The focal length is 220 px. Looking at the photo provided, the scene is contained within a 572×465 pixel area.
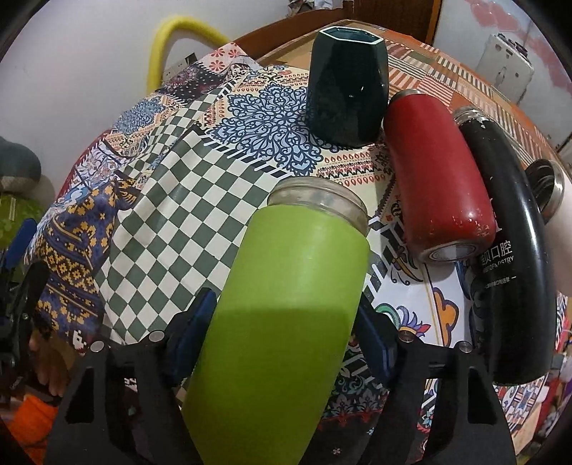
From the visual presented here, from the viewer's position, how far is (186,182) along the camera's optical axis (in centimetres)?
17.1

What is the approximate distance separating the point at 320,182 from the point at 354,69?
0.092m

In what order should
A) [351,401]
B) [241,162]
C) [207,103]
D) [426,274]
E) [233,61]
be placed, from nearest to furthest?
[351,401]
[426,274]
[241,162]
[207,103]
[233,61]

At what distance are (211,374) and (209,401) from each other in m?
0.012

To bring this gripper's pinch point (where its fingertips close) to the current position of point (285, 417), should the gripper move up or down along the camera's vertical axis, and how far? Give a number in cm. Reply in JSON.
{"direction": "down", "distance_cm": 2.9}

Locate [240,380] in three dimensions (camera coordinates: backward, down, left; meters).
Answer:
(-0.066, 0.051, 0.014)

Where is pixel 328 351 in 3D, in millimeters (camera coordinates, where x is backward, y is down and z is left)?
(-74, 43, -18)

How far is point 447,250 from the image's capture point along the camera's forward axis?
0.095m

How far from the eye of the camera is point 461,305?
0.110m

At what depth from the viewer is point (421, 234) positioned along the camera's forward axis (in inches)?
3.78

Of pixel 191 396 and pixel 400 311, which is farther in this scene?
pixel 400 311

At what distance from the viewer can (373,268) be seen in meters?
0.129

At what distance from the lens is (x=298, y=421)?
62 millimetres

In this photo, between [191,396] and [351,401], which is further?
[351,401]

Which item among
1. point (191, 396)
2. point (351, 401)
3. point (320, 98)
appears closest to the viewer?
point (191, 396)

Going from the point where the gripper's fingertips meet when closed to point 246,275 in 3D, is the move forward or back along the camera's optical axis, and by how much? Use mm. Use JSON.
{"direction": "back", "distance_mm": 45}

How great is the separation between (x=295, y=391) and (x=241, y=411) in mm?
21

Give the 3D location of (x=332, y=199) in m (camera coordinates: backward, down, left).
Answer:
(-0.091, -0.016, -0.022)

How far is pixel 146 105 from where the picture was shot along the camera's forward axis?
13.58 inches

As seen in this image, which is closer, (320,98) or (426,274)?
(426,274)

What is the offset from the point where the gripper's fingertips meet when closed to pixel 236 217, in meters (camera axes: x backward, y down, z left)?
(-0.024, -0.050, 0.032)

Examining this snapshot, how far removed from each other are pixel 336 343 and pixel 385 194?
11.5 centimetres

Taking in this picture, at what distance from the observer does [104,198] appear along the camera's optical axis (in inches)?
6.28

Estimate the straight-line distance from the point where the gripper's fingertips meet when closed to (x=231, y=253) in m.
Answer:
0.045

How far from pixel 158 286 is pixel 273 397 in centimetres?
11.8

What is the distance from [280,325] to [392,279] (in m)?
0.088

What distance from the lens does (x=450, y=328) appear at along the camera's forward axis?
106 mm
